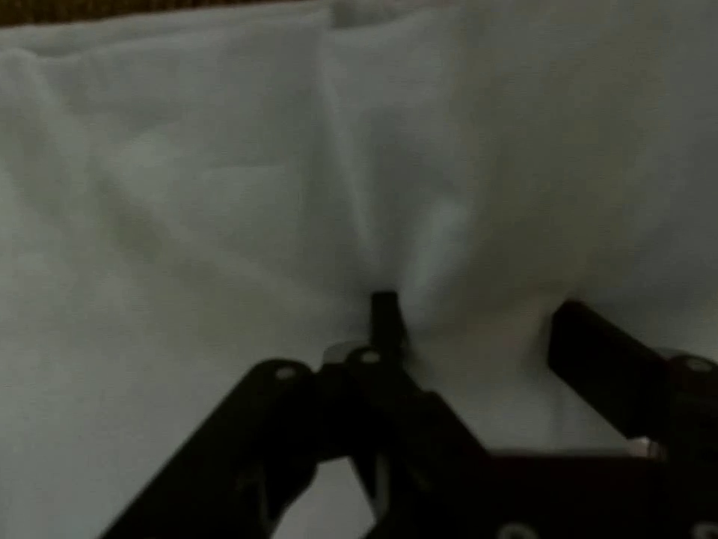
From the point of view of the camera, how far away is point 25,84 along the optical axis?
0.14 metres

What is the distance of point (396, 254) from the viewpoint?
5.77 inches

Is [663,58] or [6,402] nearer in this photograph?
[663,58]

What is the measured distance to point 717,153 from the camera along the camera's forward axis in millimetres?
130

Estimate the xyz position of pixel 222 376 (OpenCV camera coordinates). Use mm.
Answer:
(-39, 31, 160)

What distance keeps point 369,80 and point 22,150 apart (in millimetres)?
91

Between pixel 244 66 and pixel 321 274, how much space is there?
5.6 centimetres

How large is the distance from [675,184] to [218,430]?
120 millimetres

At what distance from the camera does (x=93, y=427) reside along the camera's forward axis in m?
0.17

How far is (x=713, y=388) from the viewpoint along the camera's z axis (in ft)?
0.37

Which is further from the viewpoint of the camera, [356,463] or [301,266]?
[301,266]

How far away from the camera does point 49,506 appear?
17.9 centimetres

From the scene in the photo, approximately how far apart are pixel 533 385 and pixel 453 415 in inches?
2.60

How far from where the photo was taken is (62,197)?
0.15 meters

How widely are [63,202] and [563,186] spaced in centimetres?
13.0

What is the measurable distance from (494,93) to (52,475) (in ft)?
0.57

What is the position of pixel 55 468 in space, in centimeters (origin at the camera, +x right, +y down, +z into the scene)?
(-9.5, 6.2, 17.4)

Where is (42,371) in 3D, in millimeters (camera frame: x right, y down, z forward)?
(-93, 30, 164)

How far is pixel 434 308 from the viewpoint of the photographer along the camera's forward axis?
0.15m

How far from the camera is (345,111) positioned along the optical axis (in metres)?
0.14

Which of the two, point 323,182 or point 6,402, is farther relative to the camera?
point 6,402
